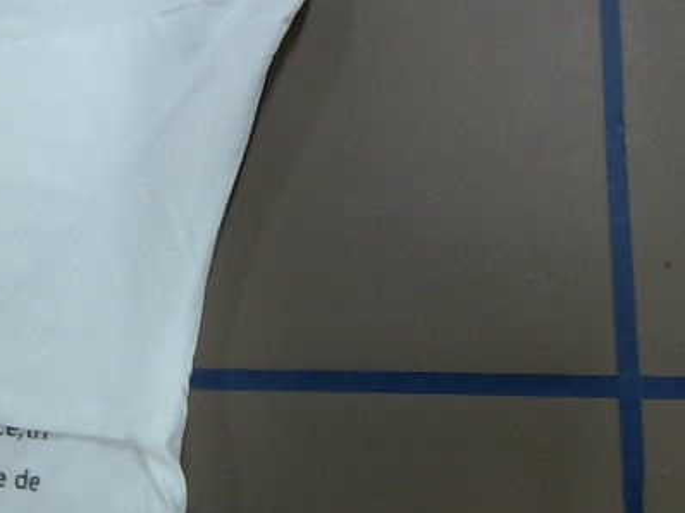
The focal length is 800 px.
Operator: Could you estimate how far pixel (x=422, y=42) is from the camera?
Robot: 407 millimetres
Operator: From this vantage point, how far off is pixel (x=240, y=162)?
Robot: 402 millimetres
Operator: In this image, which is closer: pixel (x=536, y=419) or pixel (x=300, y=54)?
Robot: Pixel (x=536, y=419)
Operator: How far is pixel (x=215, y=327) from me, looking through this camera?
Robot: 385 millimetres
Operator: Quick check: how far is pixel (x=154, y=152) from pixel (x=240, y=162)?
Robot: 46 millimetres
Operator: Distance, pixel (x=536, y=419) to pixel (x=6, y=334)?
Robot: 254 millimetres
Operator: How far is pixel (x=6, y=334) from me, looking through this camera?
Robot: 394 millimetres
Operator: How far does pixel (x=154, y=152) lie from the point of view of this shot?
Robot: 411 millimetres
